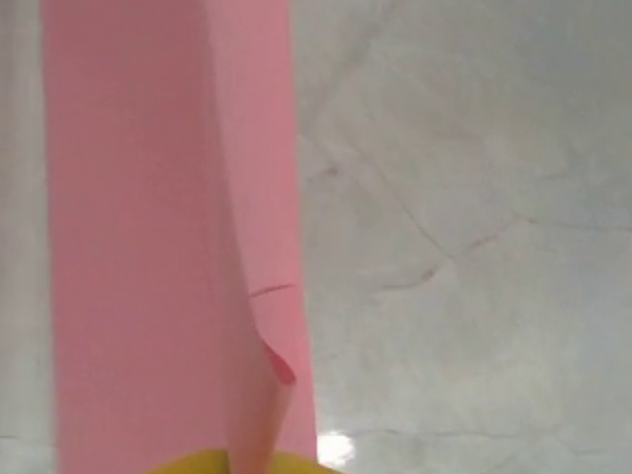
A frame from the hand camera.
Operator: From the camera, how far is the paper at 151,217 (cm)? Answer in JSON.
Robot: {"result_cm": 23.5}
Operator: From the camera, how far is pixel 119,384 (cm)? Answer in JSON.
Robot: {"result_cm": 23.4}
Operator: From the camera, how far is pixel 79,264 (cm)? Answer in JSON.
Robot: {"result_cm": 22.7}
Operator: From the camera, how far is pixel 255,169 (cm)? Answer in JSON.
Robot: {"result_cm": 25.2}
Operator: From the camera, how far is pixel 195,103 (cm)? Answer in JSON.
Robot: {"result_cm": 24.0}
